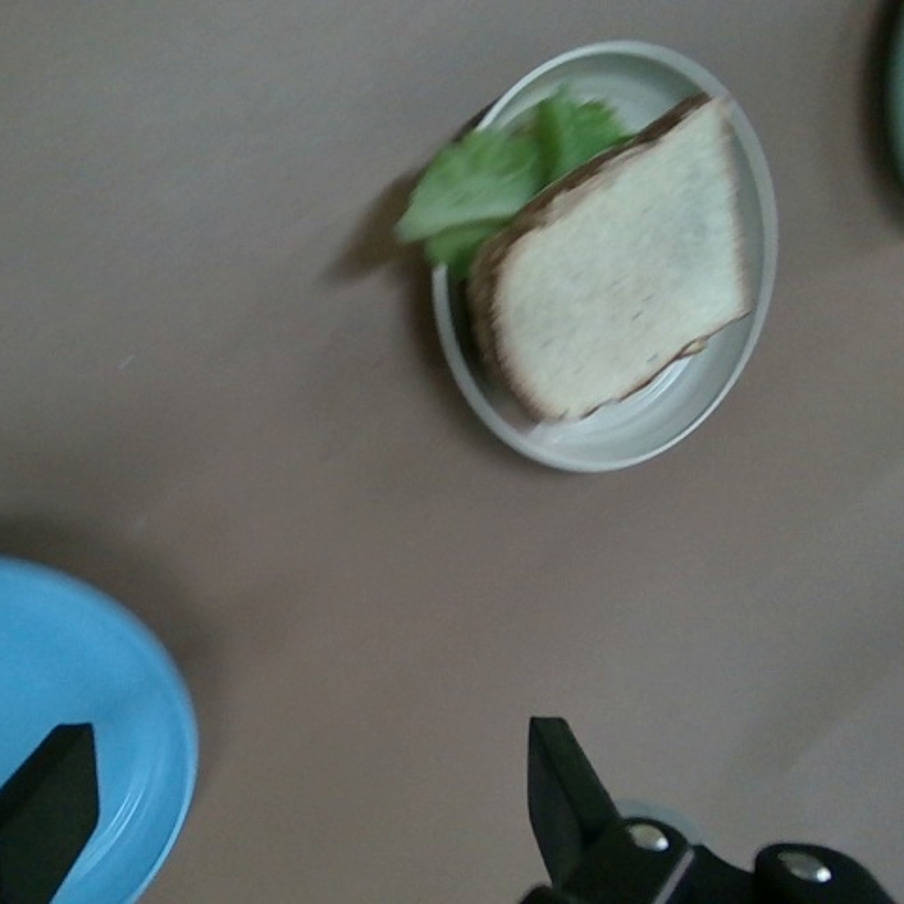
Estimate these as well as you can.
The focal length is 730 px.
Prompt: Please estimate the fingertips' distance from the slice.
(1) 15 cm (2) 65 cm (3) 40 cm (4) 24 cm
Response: 4

